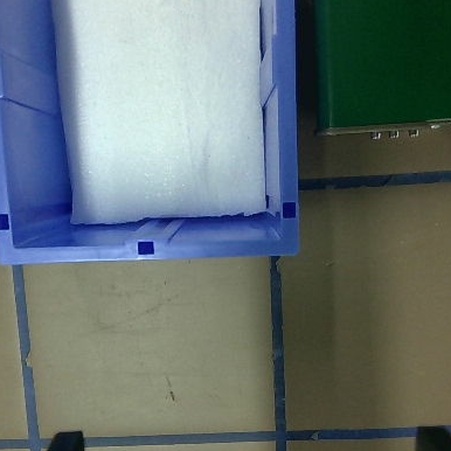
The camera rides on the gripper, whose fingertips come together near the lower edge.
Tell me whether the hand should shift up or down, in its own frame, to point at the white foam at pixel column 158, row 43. up
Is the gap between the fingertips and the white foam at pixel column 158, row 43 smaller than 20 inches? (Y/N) Y
